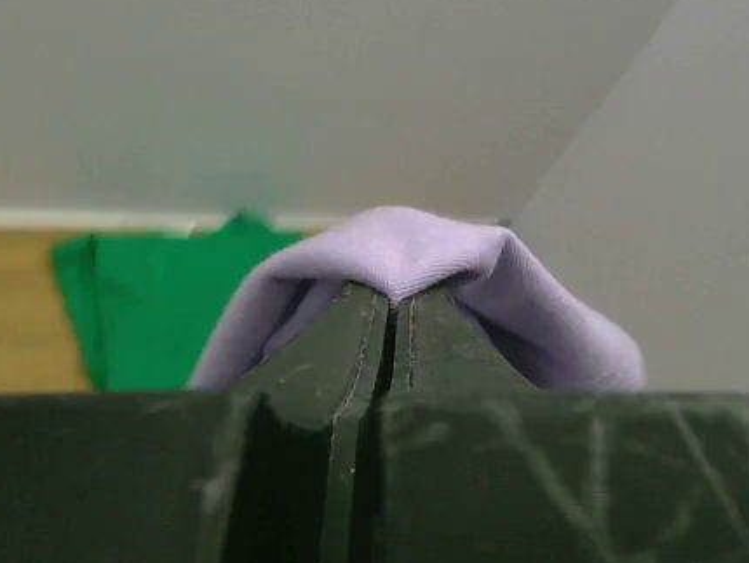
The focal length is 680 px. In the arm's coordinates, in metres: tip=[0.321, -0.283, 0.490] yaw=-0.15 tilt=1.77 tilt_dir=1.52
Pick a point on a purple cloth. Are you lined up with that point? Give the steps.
Purple cloth: pixel (429, 258)
Where the gripper would land if lowered straight down: (403, 267)
Error right in the picture ≈ -0.003 m
Error up in the picture ≈ -0.016 m
Picture right, in the arm's axes = (cos(yaw), sin(yaw)) = (cos(-0.15), sin(-0.15)) = (0.989, -0.149)
Picture up, in the arm's axes = (-sin(yaw), cos(yaw)) = (0.149, 0.989)
Move = error right * picture right + error up * picture up = -0.003 * (0.989, -0.149) + (-0.016) * (0.149, 0.989) = (-0.005, -0.015) m
New position = tip + move = (0.321, -0.283) + (-0.005, -0.015) = (0.316, -0.298) m
Length of the move = sqrt((-0.005)^2 + (-0.015)^2) = 0.016 m
Lined up (within 0.02 m)? 0.016 < 0.02, so yes
